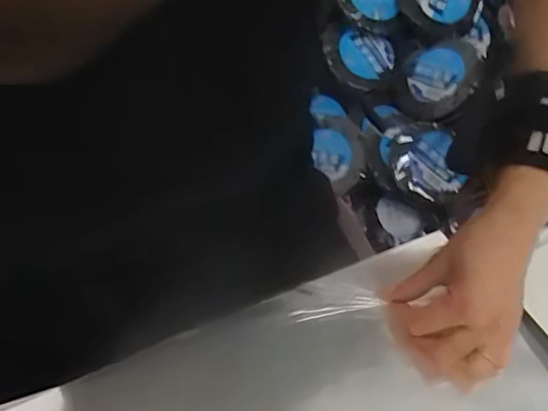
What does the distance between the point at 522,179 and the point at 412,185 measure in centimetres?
76.7

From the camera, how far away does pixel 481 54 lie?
121.1 cm

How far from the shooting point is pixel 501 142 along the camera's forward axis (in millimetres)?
1106

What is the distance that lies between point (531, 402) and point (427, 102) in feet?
3.008

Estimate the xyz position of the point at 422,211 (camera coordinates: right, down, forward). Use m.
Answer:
(0.317, 0.013, 1.110)

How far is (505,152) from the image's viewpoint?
1095 mm

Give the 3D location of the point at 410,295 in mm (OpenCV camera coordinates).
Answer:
(108, 70, 409)

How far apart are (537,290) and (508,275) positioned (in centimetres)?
10.3

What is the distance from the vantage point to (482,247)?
0.367 meters

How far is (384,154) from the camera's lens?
116.7cm

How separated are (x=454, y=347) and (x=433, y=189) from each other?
77.1 cm

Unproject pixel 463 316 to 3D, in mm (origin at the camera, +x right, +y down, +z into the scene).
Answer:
(131, 76, 353)

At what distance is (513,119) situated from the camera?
3.649 feet

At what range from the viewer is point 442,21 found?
121.2 cm

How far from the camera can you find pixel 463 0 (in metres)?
1.212

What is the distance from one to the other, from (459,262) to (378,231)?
0.801 meters

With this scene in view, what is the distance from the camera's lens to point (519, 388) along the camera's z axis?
0.377 meters
